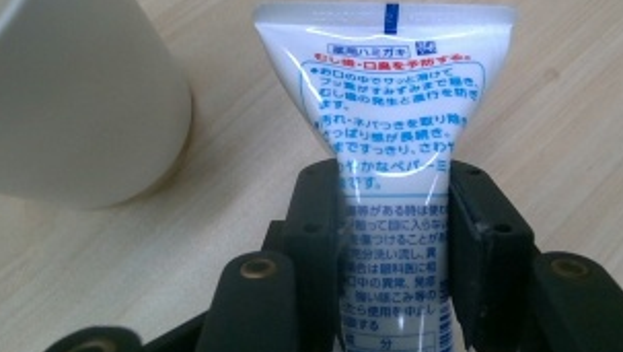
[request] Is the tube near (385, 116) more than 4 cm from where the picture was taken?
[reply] yep
